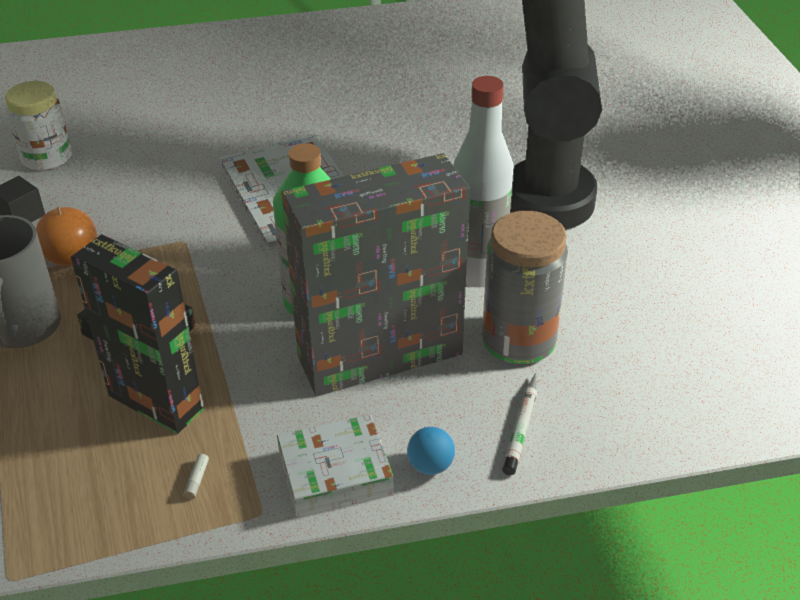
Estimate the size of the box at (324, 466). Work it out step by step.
Physical size ≈ 8.8 cm
Opposite edges: (285, 476), (384, 453)
Size in the image = √((384 − 285)² + (476 − 453)²) = 102 px
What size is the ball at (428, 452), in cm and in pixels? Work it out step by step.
Physical size ≈ 4.1 cm
Opposite edges: (414, 467), (447, 434)
Size in the image = √((447 − 414)² + (467 − 434)²) = 47 px
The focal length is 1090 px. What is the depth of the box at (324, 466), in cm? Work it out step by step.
Distance = focal length × physical size / size in the image = 1090 × 8.8 / 102 = 94.0 cm
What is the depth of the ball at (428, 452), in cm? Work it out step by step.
Distance = focal length × physical size / size in the image = 1090 × 4.1 / 47 = 95.1 cm
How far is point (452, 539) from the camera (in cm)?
176.9
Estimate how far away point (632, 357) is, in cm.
108.4
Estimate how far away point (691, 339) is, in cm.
110.3
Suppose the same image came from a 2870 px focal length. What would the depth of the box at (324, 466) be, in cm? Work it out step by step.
Distance = focal length × physical size / size in the image = 2870 × 8.8 / 102 = 247.6 cm
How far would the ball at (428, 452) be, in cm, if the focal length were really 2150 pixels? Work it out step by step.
Distance = focal length × physical size / size in the image = 2150 × 4.1 / 47 = 187.6 cm
